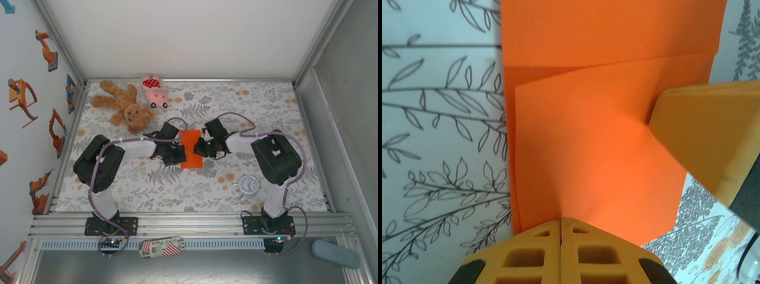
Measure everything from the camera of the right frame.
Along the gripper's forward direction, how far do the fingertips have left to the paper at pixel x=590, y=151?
9 mm
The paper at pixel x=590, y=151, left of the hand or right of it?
Right
